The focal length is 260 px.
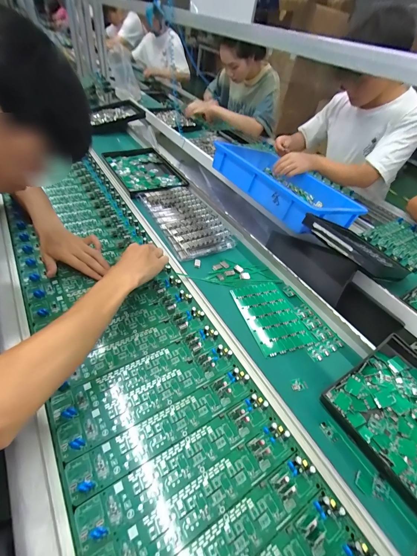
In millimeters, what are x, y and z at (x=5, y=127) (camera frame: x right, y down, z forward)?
(-305, -226, 393)

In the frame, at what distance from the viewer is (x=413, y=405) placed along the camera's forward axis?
1.283 ft

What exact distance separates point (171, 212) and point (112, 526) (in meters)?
0.653

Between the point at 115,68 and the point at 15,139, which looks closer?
the point at 15,139

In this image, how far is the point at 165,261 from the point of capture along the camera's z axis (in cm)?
53.9

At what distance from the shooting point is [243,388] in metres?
0.433

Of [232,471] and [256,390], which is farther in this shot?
[256,390]

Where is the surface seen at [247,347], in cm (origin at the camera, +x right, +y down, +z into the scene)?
(7.1, 12.8, 48.0)

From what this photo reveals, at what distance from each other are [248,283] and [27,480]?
47.6 centimetres

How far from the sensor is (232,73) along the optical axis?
1307 mm

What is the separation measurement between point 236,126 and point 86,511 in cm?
159.6

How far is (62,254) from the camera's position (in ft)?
1.797

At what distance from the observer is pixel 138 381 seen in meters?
0.419

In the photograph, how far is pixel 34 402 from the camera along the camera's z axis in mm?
291

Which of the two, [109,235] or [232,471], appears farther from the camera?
[109,235]

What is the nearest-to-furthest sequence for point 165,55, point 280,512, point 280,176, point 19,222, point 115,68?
point 280,512 < point 19,222 < point 280,176 < point 115,68 < point 165,55

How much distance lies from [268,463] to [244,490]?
0.154 feet

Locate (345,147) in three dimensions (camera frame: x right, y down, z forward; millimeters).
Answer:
(573, -546, 1094)

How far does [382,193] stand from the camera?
1100 millimetres

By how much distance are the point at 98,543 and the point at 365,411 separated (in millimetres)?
389

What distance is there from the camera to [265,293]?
579mm

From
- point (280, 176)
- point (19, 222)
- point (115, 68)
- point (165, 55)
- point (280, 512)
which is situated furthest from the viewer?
point (165, 55)

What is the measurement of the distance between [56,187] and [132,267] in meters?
0.540
